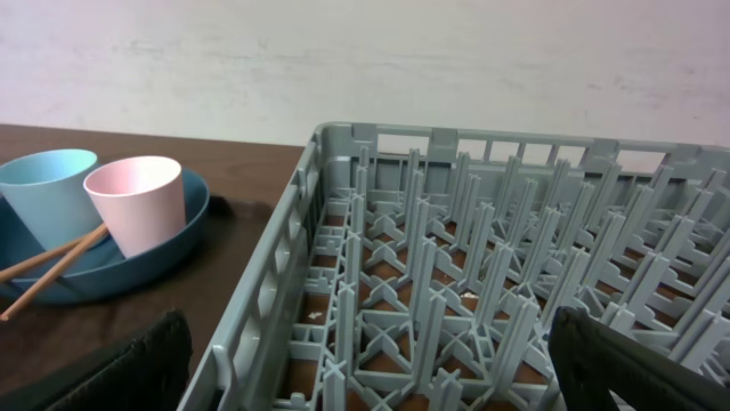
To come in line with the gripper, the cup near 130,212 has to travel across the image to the right.
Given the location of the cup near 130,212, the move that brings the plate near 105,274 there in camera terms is 0.5 centimeters right, 4.7 centimeters up and 2.3 centimeters forward.
